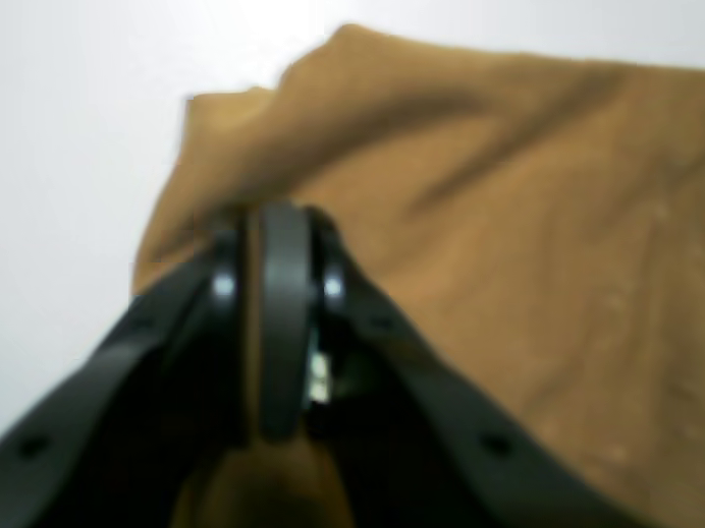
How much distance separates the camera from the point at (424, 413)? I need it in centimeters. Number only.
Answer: 7.2
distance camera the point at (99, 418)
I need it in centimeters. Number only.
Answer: 6.4
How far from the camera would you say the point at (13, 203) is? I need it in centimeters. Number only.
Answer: 11.9
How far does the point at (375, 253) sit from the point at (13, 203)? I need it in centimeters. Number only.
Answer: 8.5
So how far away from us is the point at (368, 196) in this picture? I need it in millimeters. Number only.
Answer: 130
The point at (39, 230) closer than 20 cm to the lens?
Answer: Yes.
